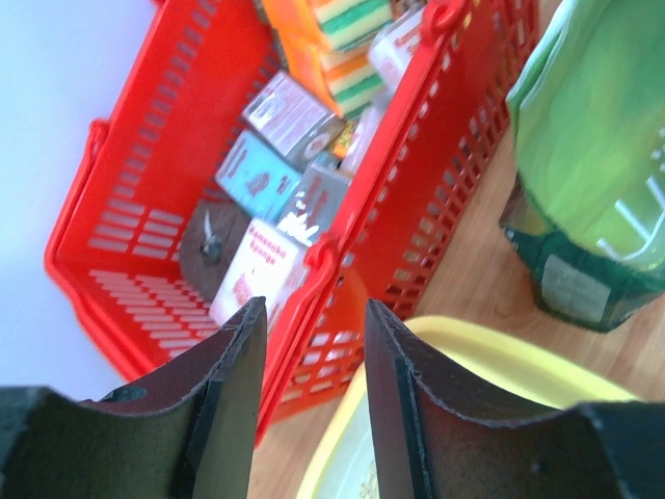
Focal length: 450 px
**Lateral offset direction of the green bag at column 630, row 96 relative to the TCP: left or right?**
Right.

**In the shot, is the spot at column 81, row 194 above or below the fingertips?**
Above.

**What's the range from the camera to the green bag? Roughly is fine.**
About 19 centimetres.

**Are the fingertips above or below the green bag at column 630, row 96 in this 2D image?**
Below.

